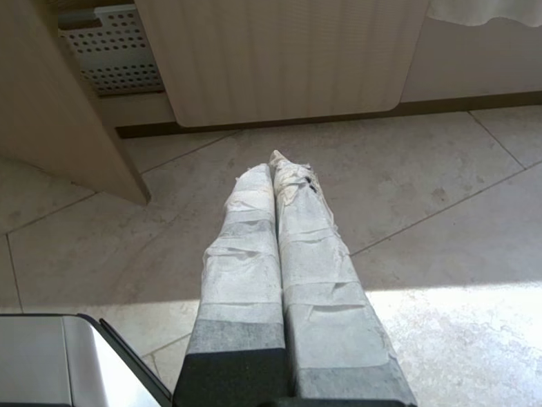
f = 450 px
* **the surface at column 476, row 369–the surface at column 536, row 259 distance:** 217 mm
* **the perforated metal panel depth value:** 770 mm
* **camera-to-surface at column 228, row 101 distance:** 803 mm
